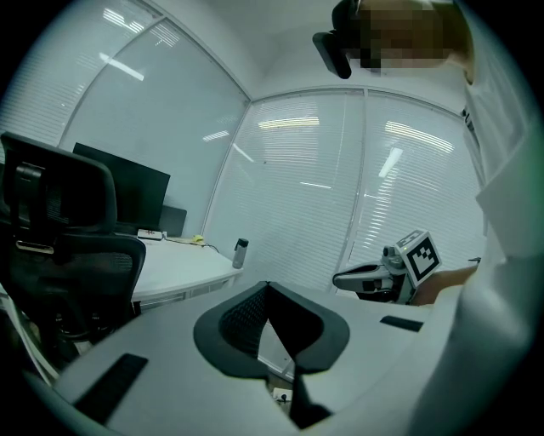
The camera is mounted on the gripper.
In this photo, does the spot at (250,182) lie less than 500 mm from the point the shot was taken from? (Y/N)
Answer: N.
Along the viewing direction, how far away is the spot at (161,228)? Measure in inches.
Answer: 31.7 in.
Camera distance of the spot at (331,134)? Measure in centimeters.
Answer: 76.2 cm.
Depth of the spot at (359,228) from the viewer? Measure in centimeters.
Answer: 62.8 cm.
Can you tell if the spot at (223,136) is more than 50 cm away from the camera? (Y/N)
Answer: Y.
